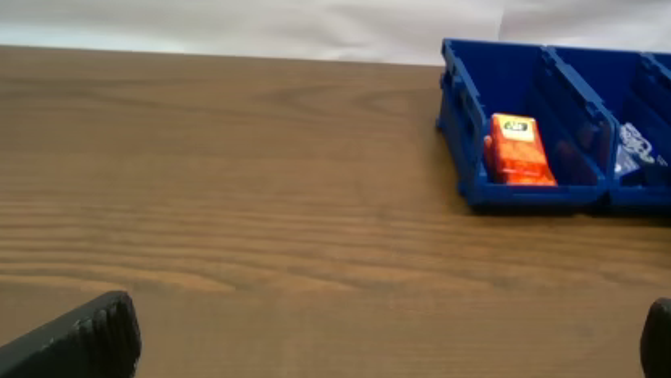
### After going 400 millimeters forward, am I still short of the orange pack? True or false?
false

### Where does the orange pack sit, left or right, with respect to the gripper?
right

